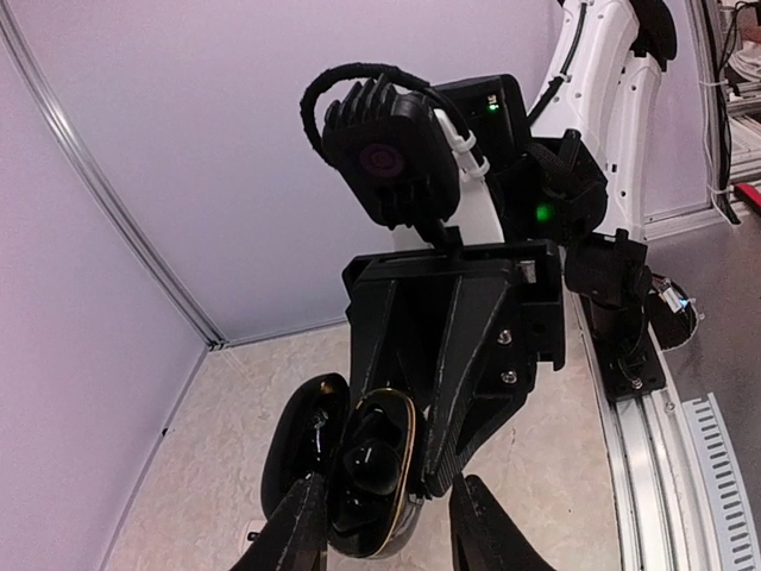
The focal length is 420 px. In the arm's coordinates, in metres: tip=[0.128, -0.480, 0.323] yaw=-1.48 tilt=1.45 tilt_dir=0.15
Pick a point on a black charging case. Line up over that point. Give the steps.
Black charging case: at (378, 477)
Where the gripper would land: (409, 517)
Offset right in the picture ≈ -0.005 m
Offset up in the picture ≈ 0.011 m
Picture right, in the arm's axes = (cos(yaw), sin(yaw)) = (cos(-1.48), sin(-1.48)) = (0.091, -0.996)
Picture up, in the arm's axes = (-sin(yaw), cos(yaw)) = (0.996, 0.091)
Move = offset right · picture right + offset up · picture up = -0.005 · (0.091, -0.996) + 0.011 · (0.996, 0.091) = (0.011, 0.006) m
Target = tip + move = (0.128, -0.480) + (0.011, 0.006) = (0.139, -0.474) m
Length of the move = √(0.011² + 0.006²) = 0.013 m
Lined up before moving (within 0.02 m)? 0.013 < 0.02, so yes
